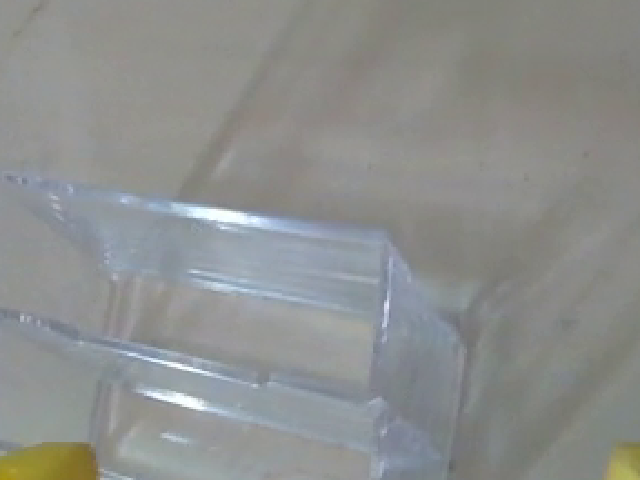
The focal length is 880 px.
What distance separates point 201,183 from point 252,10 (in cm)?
5.2

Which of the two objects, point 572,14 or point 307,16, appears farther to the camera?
point 307,16

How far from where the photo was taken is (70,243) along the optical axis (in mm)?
264

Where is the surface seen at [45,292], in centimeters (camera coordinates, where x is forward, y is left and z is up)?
(26.8, 8.3, -1.6)

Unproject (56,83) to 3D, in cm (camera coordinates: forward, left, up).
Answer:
(27.4, 8.3, 5.0)

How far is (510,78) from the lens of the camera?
21.6cm

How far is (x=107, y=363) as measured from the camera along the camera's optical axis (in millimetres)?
259

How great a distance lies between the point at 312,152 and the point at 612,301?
87 mm

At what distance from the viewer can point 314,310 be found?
0.23 m

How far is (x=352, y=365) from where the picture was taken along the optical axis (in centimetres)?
22.8

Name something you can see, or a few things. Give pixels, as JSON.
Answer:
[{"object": "clear tray", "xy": [214, 354]}]

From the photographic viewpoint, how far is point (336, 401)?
0.740 ft

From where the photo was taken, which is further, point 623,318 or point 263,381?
point 263,381

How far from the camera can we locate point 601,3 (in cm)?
20.8

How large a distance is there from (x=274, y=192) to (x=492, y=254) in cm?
6.3

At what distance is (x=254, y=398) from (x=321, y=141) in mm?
72

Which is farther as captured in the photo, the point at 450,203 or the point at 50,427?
the point at 50,427

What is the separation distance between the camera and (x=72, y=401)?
263 mm
